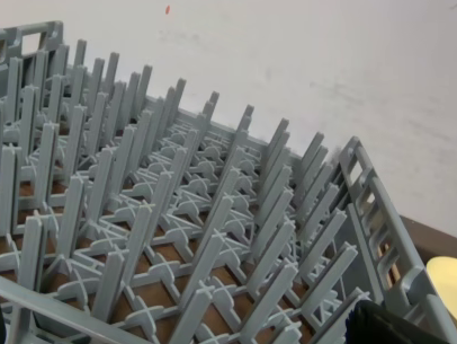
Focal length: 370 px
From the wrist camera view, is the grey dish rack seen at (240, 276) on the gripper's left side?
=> no
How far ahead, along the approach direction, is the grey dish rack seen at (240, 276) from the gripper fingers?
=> 0.200 metres
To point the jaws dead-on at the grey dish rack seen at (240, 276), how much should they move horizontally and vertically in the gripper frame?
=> 0.059 metres right, 0.151 metres down
